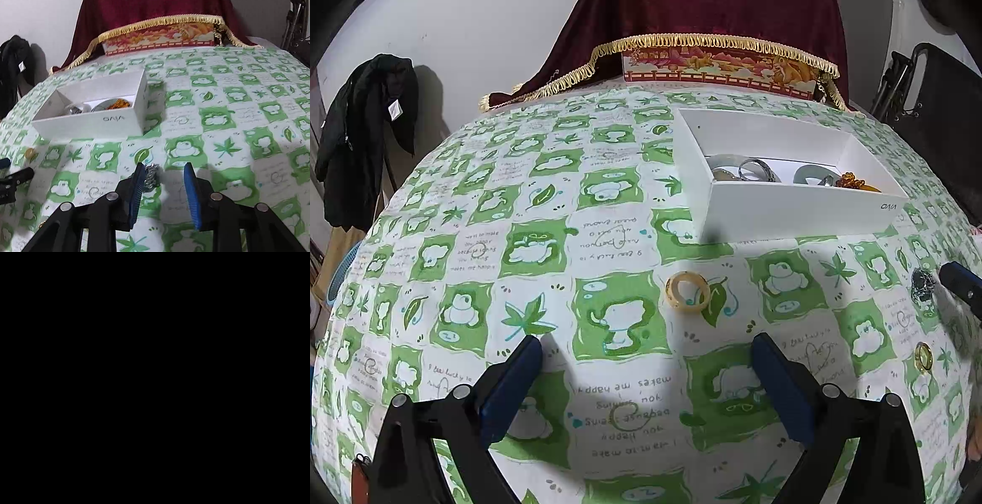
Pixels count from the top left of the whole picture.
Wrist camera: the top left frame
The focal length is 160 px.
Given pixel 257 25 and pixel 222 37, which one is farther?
pixel 257 25

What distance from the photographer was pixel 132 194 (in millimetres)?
79

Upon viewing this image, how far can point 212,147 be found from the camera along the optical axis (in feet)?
0.517

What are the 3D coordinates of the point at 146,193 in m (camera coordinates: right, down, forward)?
(-0.008, 0.063, 0.136)

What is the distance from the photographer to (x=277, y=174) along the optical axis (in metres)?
0.115

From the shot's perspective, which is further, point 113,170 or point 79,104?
point 79,104

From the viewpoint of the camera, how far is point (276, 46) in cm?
42.3

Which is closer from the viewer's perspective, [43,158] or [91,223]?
[91,223]

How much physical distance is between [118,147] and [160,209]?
92mm

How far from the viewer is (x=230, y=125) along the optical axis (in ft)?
0.571

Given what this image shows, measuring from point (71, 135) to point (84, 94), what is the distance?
94 millimetres

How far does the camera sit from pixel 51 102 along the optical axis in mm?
241

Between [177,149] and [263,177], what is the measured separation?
0.096 meters

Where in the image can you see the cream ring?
(30, 152)

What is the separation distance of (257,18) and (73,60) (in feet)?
2.778

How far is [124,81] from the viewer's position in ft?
0.789

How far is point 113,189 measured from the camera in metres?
0.143

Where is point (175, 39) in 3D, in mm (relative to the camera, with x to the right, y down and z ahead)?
(63, -283, 448)
